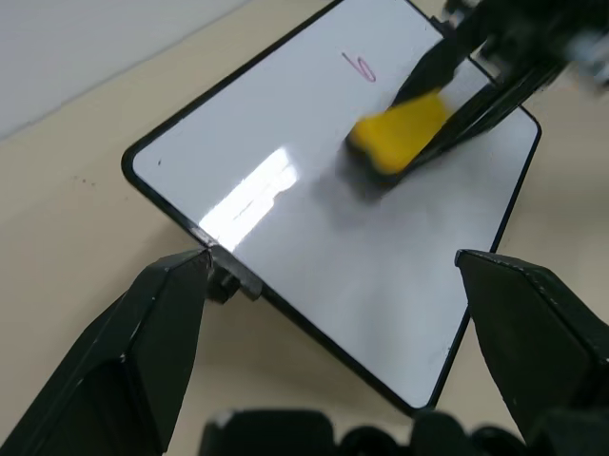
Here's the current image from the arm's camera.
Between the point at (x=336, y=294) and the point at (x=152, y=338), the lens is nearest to the point at (x=152, y=338).
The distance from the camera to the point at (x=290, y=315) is 179 mm.
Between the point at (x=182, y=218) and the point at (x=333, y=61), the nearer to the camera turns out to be the point at (x=182, y=218).
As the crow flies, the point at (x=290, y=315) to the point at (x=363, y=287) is 43 mm.
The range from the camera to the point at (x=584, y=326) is 63 mm.
